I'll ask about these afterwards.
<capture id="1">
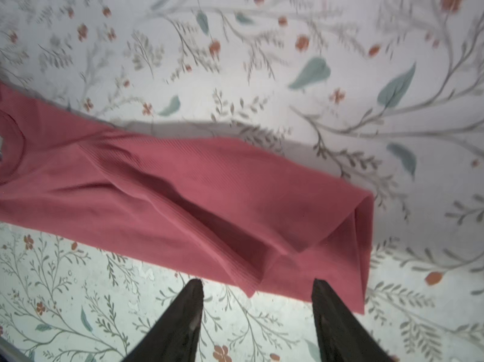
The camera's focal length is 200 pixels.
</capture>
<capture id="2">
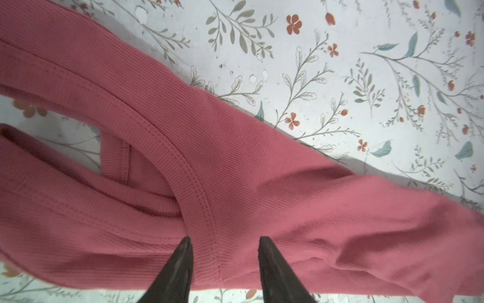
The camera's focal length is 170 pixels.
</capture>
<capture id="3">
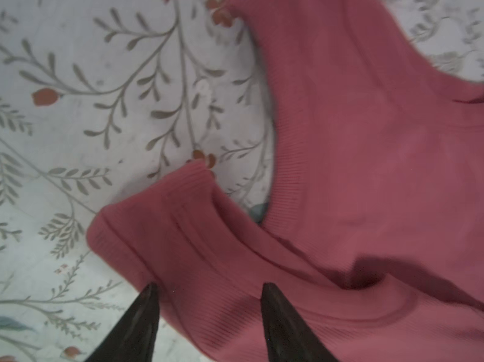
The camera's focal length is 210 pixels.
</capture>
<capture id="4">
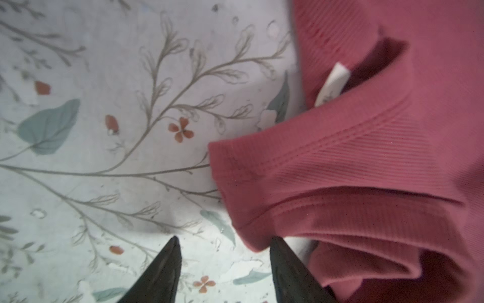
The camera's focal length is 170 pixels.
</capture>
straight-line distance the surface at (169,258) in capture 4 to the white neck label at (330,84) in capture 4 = 10.8 cm
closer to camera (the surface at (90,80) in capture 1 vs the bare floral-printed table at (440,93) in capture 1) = the bare floral-printed table at (440,93) in capture 1
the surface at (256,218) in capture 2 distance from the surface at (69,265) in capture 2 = 12.7 cm
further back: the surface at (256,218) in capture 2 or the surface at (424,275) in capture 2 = the surface at (424,275) in capture 2
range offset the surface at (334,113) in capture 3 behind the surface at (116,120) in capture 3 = 3.9 cm
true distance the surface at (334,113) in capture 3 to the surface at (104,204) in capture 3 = 14.0 cm
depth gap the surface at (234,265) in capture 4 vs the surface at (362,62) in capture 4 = 4.4 cm
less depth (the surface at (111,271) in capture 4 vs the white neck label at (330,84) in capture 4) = the white neck label at (330,84) in capture 4
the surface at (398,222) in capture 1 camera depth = 13.3 cm
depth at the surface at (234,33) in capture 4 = 7.9 cm
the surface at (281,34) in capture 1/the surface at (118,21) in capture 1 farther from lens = the surface at (118,21) in capture 1
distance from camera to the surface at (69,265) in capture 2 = 10.8 cm
